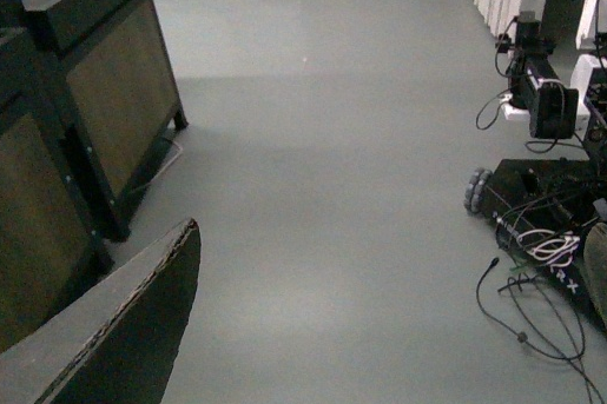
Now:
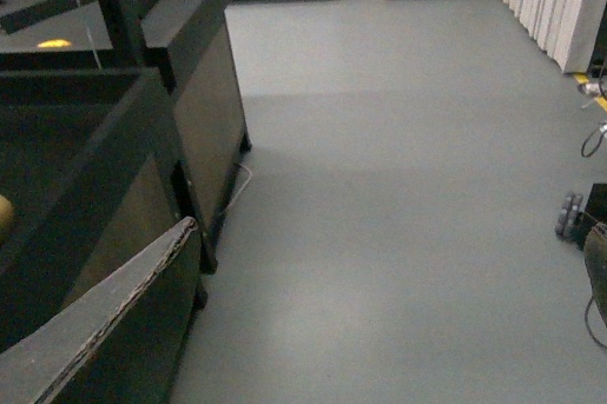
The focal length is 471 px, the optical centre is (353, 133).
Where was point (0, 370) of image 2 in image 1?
on the gripper
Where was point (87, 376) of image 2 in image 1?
on the gripper
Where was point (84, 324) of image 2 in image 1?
on the gripper
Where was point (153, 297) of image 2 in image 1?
on the gripper
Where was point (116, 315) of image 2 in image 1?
on the gripper
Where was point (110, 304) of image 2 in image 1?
on the gripper
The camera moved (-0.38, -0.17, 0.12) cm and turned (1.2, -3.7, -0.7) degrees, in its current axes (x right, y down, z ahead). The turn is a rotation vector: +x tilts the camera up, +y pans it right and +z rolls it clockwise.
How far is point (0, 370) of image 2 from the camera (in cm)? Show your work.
Match in image 1: it moves with the camera, so can't triangulate
Depth ≈ 6.1 cm
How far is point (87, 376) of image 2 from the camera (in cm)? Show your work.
Match in image 1: it moves with the camera, so can't triangulate
Depth ≈ 6.5 cm
